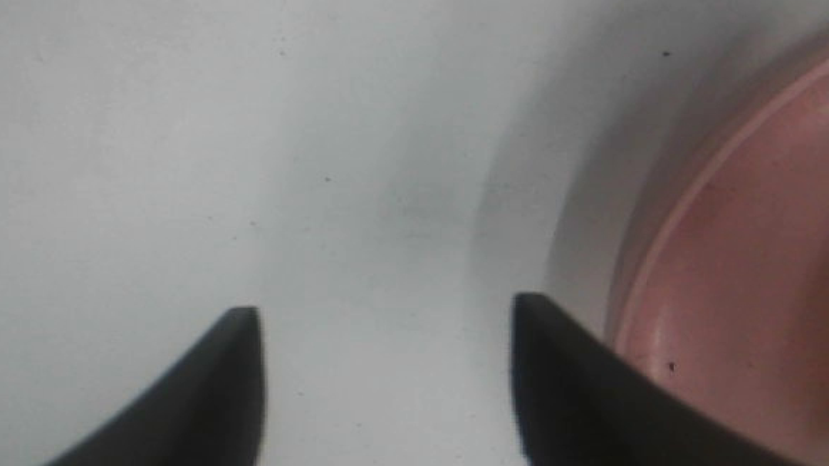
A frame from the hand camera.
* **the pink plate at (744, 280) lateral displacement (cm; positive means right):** 11
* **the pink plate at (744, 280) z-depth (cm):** 20
